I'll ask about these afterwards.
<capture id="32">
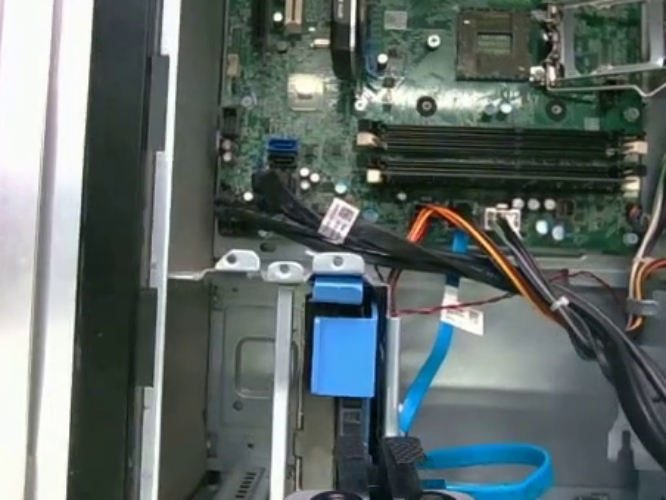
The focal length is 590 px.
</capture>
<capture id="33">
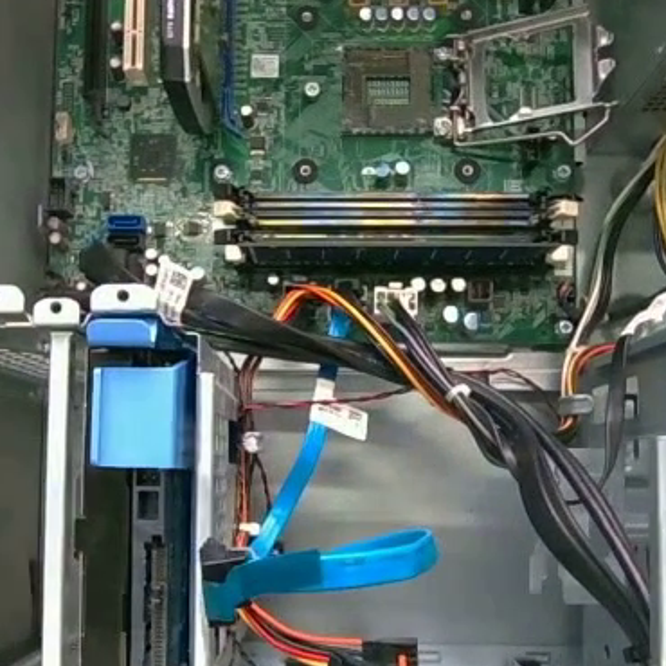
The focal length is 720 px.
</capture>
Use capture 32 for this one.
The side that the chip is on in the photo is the right.
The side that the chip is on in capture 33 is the left.
